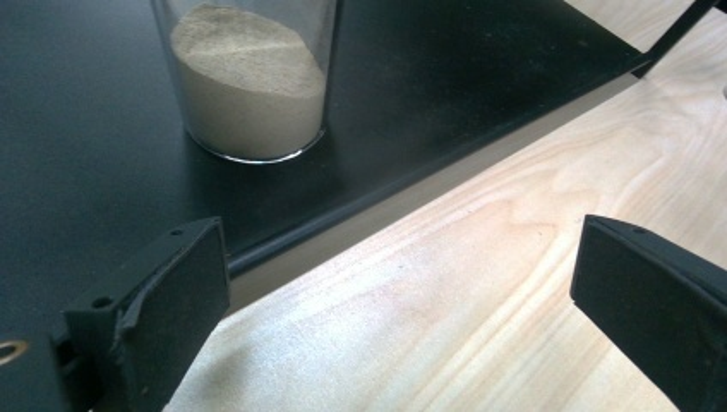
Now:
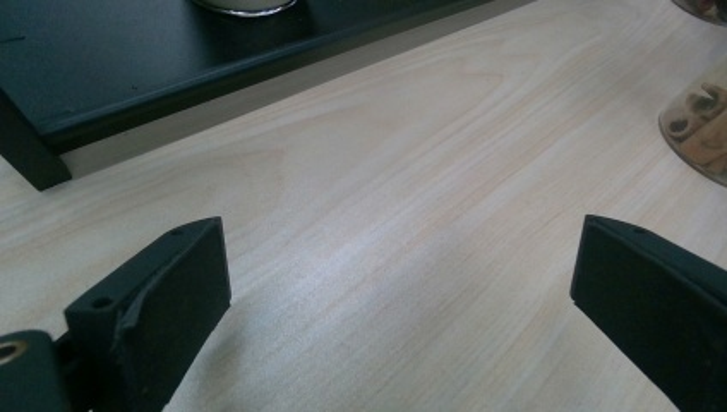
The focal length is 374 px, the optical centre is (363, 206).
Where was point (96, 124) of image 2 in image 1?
hidden
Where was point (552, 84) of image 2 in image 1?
hidden
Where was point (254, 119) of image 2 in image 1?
[259, 313]
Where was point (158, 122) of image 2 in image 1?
hidden
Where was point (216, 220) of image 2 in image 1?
on the gripper
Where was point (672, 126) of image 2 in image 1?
out of view
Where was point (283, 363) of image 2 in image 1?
out of view
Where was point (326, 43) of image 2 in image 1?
[354, 211]
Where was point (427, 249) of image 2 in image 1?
out of view
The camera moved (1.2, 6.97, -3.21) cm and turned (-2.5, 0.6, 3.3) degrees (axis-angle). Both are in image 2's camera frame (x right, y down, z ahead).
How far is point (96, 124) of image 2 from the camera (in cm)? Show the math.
In image 1: hidden, so can't triangulate
Depth by eye ≈ 12.5 cm
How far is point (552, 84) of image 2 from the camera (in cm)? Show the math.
In image 1: hidden, so can't triangulate
Depth by eye ≈ 21.3 cm
